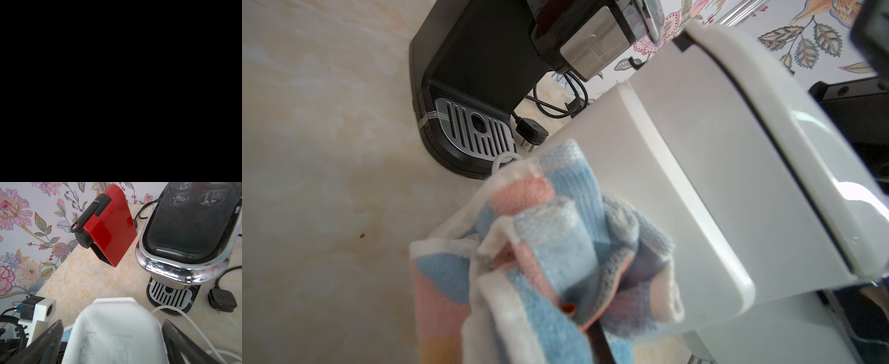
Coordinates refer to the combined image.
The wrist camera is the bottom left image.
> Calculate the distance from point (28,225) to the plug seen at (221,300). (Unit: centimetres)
They're about 72.1 centimetres apart.
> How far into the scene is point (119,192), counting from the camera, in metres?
Looks like 0.309 metres.
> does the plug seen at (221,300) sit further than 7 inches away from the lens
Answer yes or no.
yes
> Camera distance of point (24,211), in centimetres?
39.6 centimetres from the camera.
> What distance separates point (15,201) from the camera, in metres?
Point (15,201) sits about 0.365 metres away.
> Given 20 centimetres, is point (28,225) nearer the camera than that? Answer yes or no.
no
